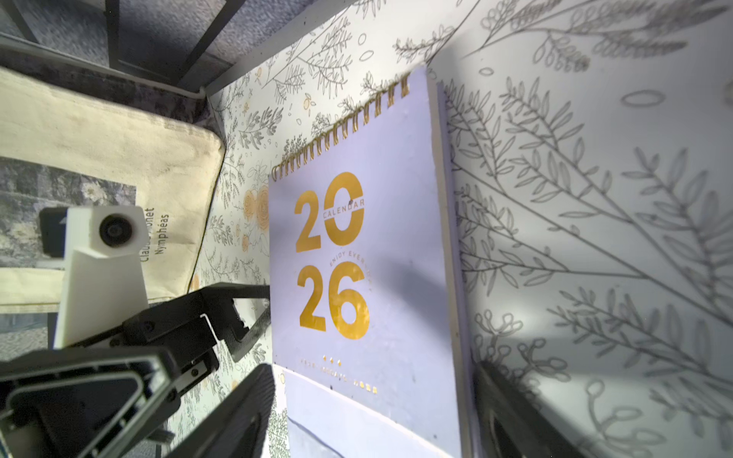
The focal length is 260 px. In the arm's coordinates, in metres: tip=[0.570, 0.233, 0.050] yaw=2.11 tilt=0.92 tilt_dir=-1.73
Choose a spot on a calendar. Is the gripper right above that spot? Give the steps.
Calendar: pixel (357, 257)
Where the gripper would land: (399, 364)
Error right in the picture ≈ -0.025 m
Error up in the picture ≈ 0.040 m
Picture right, in the arm's axes = (cos(yaw), sin(yaw)) = (cos(2.11), sin(2.11)) = (-0.513, 0.858)
Picture up, in the arm's axes = (-sin(yaw), cos(yaw)) = (-0.858, -0.513)
Move = error right × picture right + error up × picture up = -0.025 × (-0.513, 0.858) + 0.040 × (-0.858, -0.513) = (-0.021, -0.042) m
Target = tip + move = (0.570, 0.233) + (-0.021, -0.042) = (0.549, 0.191) m
Length of the move = √((-0.021)² + (-0.042)²) = 0.047 m
Lined up (within 0.02 m)? 0.047 ≥ 0.02, so no
